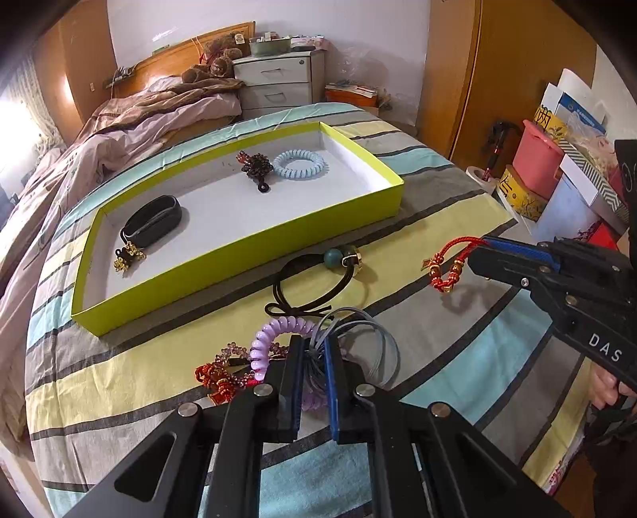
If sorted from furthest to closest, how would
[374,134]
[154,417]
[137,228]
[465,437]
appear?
1. [374,134]
2. [137,228]
3. [154,417]
4. [465,437]

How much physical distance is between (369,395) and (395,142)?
1.009ft

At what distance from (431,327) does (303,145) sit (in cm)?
23.4

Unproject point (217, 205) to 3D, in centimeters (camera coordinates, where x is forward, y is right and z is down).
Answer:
(20.7, -9.1, -6.8)

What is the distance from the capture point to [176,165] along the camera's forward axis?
0.209 metres

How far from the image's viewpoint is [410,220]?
0.192 meters

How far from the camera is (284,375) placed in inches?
3.45

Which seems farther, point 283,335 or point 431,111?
point 431,111

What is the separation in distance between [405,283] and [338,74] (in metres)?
1.540

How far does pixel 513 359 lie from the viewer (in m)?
0.121

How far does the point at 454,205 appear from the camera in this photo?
0.669 ft

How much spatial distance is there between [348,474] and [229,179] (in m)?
0.267

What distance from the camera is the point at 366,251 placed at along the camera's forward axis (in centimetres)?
17.6

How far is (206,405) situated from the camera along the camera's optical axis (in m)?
0.118

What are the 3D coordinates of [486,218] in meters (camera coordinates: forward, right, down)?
(0.195, 0.169, -0.060)

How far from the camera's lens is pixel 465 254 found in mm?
125

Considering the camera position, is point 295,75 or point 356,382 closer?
point 356,382

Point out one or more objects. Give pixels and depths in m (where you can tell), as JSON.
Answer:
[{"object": "purple coil tie", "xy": [264, 346]}, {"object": "bracelet", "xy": [448, 267]}, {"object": "pink bucket", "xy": [537, 159]}, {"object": "green bead", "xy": [333, 258], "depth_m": 0.160}, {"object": "yellow-green tray", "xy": [239, 255], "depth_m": 0.149}]
